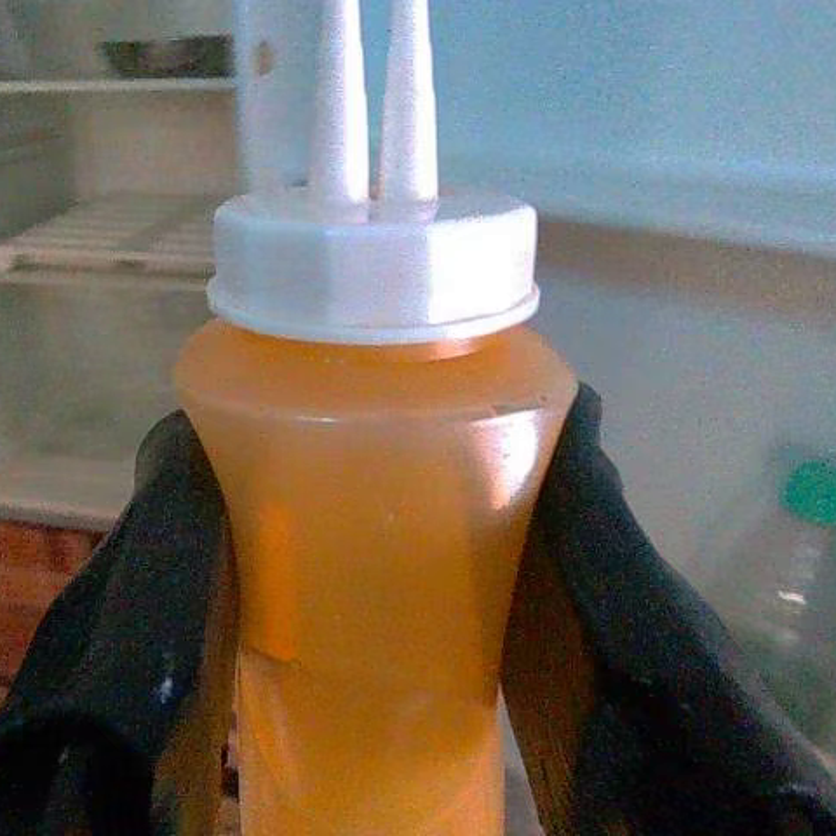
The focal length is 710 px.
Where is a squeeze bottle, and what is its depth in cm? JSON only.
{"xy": [375, 404], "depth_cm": 6.3}
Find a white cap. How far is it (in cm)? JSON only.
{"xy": [321, 262], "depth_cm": 6.2}
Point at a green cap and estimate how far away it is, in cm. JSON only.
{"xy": [824, 495], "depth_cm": 29.0}
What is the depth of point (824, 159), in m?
0.250
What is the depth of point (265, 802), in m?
0.092
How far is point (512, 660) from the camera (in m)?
0.080
